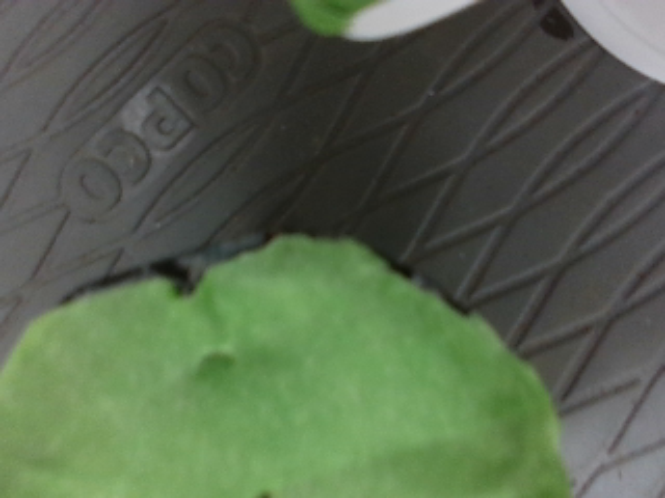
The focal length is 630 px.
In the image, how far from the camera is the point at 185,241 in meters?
0.095

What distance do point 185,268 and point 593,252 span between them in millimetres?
62

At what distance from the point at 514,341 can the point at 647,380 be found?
2.0 cm

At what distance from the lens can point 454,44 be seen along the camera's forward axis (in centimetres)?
9.1

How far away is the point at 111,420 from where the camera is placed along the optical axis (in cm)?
5.7

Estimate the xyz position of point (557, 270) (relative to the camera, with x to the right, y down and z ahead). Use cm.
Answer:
(3.1, 0.3, 9.2)

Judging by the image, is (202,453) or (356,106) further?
(356,106)

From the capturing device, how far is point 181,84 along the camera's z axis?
9.4cm

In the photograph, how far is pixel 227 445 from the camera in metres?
0.059

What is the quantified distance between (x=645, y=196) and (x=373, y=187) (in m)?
0.039

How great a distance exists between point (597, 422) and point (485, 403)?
48 mm

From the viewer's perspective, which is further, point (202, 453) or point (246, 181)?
point (246, 181)

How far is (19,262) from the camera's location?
96 millimetres

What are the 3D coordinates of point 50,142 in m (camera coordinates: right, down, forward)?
(-0.043, -0.016, 0.095)

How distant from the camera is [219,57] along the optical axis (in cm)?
9.3

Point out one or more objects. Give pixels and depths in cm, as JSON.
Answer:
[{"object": "ribbed grey deck mat", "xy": [416, 167], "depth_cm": 9.3}]

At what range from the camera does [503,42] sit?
0.299 ft
